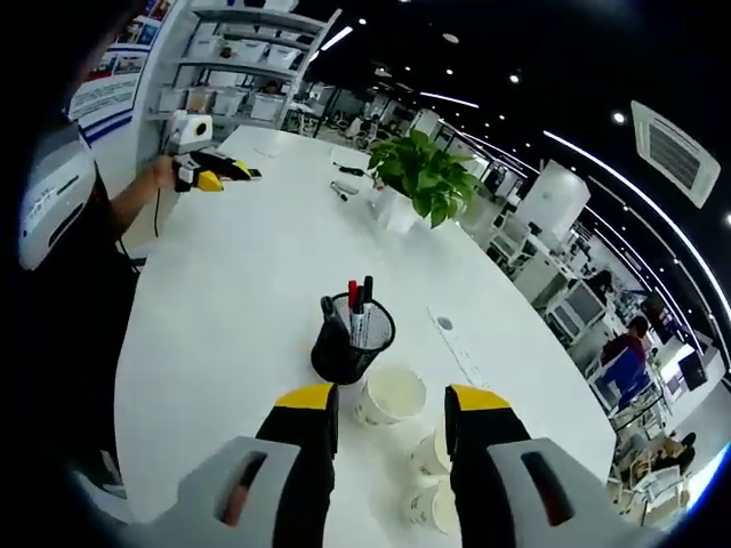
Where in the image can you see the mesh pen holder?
[352, 339]

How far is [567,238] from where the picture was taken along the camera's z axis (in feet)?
14.820

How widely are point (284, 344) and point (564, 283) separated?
3.447 metres

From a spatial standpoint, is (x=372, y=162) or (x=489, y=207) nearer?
(x=372, y=162)

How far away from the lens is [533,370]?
0.527 m

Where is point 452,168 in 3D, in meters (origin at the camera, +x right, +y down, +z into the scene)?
(0.199, -0.321, 0.632)

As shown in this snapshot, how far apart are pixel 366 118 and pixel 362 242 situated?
263.20 inches

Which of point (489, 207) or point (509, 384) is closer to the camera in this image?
point (509, 384)

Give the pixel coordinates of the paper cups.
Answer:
[394, 395]

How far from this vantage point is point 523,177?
515.9 cm

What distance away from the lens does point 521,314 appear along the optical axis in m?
0.752

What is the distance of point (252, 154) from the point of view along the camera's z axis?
2.665 ft

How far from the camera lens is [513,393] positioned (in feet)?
1.410

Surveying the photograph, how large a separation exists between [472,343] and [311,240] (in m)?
0.435

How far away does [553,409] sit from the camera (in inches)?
17.18

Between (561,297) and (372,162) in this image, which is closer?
(372,162)

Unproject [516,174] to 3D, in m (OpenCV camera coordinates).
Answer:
(3.511, -2.775, 5.277)

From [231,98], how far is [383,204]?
211.8cm

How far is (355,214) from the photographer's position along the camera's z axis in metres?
0.749
